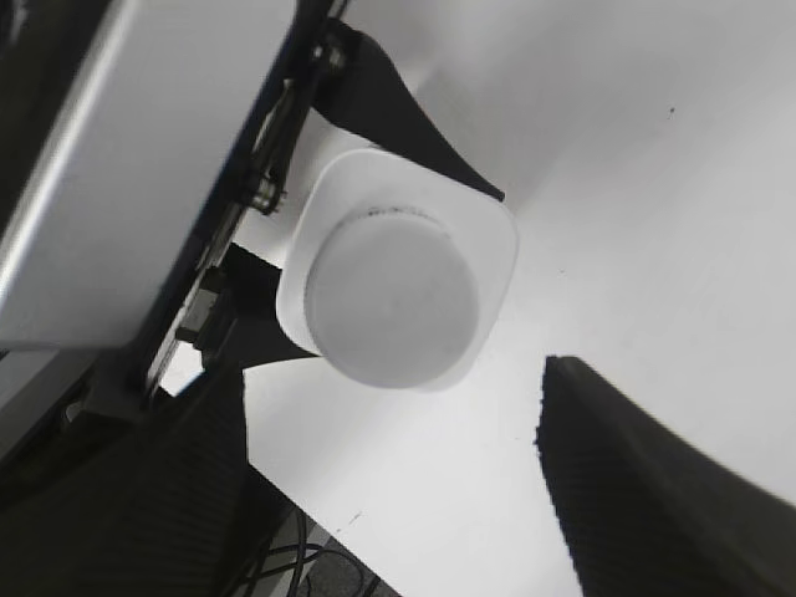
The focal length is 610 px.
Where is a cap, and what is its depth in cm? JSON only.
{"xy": [391, 299], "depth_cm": 14.1}
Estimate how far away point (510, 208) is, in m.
0.25
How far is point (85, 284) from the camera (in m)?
0.09
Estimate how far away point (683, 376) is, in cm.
26.4
